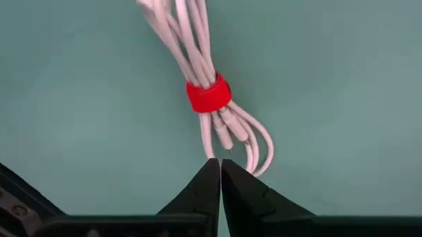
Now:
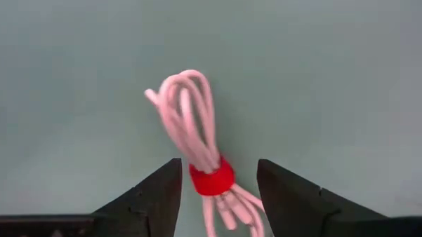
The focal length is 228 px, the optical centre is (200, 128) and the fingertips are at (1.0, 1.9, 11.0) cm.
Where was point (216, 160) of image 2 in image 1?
[213, 74]
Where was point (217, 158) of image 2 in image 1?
[213, 72]
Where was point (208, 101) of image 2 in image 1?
[202, 9]
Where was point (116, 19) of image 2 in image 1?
out of view
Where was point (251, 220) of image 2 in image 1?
[246, 137]
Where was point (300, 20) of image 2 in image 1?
out of view
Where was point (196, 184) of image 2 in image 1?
[192, 101]
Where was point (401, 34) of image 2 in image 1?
out of view
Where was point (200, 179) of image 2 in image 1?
[197, 94]
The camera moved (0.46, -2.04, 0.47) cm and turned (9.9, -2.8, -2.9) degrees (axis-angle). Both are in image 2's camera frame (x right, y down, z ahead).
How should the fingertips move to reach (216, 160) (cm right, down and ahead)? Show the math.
In image 1: (213, 74)
Lens distortion: small
With the camera's turn undone = (213, 74) rotated by (-9.9, 2.8, 2.9) degrees = (225, 115)
Disparity in y = 115 − 160 = -45 px
Pixels from centre = 115 − 128 = -13 px
Depth = (focal length × move down − pixels from centre × move ahead) / disparity = (228 × (-2.04) − (-13) × 0.47) / (-45) = (-465.12 − (-6.11)) / (-45) = -459.01 / (-45) = 10.2 cm
Right of the camera = (x − centre x) × depth / focal length = (216 − 200) × 10.2 / 228 = 0.7 cm
Down from the camera = (y − centre y) × depth / focal length = (160 − 128) × 10.2 / 228 = 1.4 cm
Offset = (right, down, depth) − fingertips = (0.7, 1.4, 10.2) − (1.0, 1.9, 11.0) = (-0.3, -0.5, -0.8) cm
Between the fingers? yes
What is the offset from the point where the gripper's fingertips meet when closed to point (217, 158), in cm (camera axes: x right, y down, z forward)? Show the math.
In image 1: (213, 72)
Lens distortion: small
With the camera's turn undone = (213, 72) rotated by (-9.9, 2.8, 2.9) degrees = (226, 113)
Disparity in y = 113 − 158 = -45 px
Pixels from centre = 113 − 128 = -15 px
Depth = (focal length × move down − pixels from centre × move ahead) / disparity = (228 × (-2.04) − (-15) × 0.47) / (-45) = (-465.12 − (-7.05)) / (-45) = -458.07 / (-45) = 10.2 cm
Right of the camera = (x − centre x) × depth / focal length = (217 − 200) × 10.2 / 228 = 0.8 cm
Down from the camera = (y − centre y) × depth / focal length = (158 − 128) × 10.2 / 228 = 1.3 cm
Offset = (right, down, depth) − fingertips = (0.8, 1.3, 10.2) − (1.0, 1.9, 11.0) = (-0.2, -0.6, -0.8) cm
Between the fingers? yes
